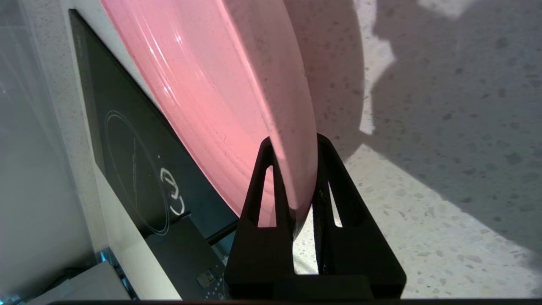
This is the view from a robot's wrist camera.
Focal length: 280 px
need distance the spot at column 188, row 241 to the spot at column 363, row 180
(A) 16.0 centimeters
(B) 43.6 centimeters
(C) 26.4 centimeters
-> C
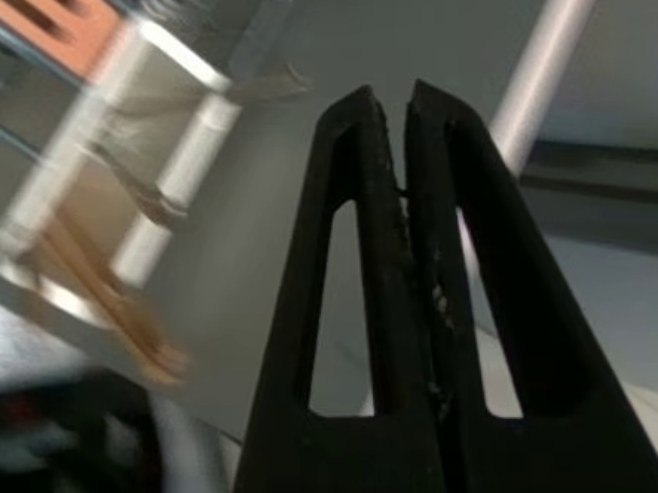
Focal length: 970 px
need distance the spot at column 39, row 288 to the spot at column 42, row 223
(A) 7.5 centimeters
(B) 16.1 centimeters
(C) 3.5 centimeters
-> C
